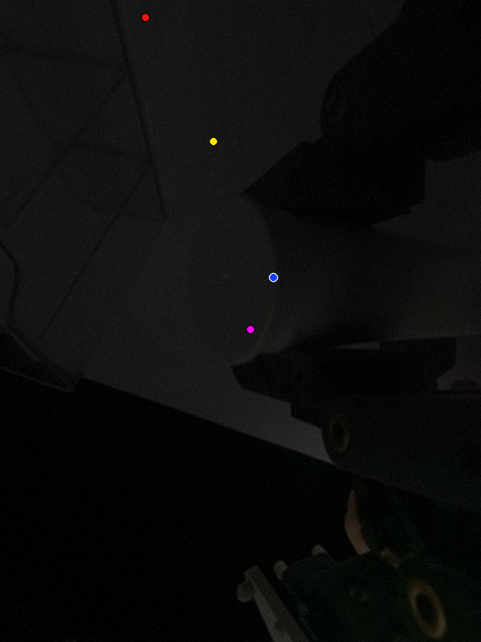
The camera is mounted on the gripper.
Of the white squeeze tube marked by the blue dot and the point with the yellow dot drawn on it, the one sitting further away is the point with the yellow dot drawn on it.
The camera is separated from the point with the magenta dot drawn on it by 0.079m.
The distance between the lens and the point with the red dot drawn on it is 0.149m.
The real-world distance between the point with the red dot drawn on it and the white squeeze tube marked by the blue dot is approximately 0.126m.
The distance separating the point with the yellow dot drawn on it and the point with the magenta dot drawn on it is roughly 0.128m.
